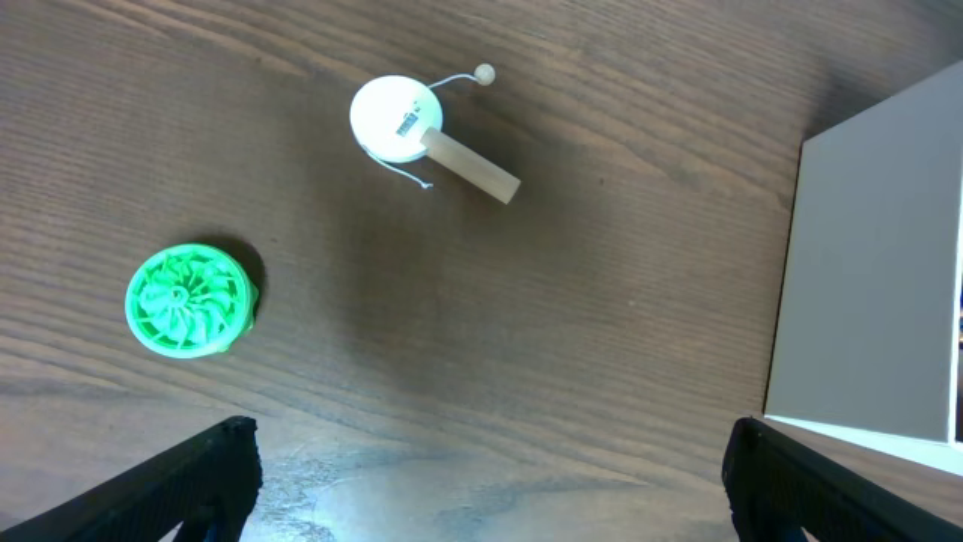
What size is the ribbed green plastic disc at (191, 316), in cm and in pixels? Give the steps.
Real span ≈ 5.1 cm
Edges: (191, 244), (191, 357)
Span in the image = 357 - 244 = 113 px
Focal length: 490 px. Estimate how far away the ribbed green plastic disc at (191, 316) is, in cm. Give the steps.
Distance from the camera = focal length · real span / span in the image = 490 · 5.1 / 113 = 22.1 cm
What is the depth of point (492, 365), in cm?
26.3
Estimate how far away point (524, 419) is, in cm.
26.1
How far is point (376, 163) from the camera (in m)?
0.269
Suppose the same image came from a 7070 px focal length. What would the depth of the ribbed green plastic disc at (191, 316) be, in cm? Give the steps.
Distance from the camera = focal length · real span / span in the image = 7070 · 5.1 / 113 = 319.1 cm
